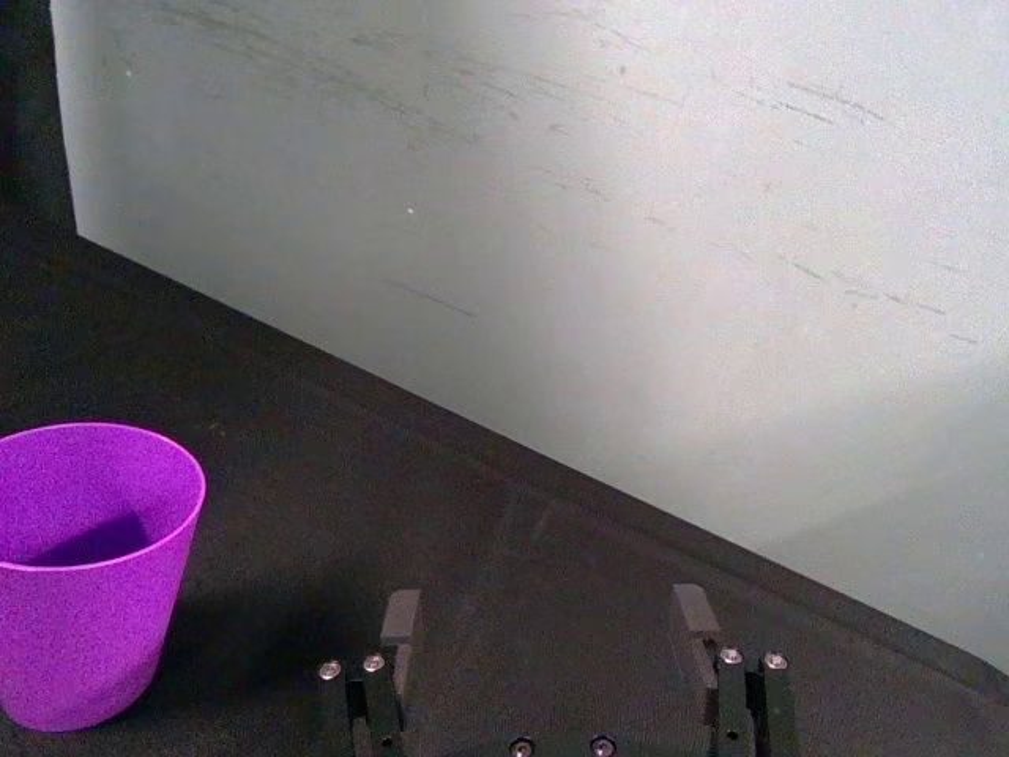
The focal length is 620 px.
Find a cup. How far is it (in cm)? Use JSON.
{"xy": [89, 568], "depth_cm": 16.0}
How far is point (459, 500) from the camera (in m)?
0.36
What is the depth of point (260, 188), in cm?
77.1
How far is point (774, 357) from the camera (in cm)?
64.8
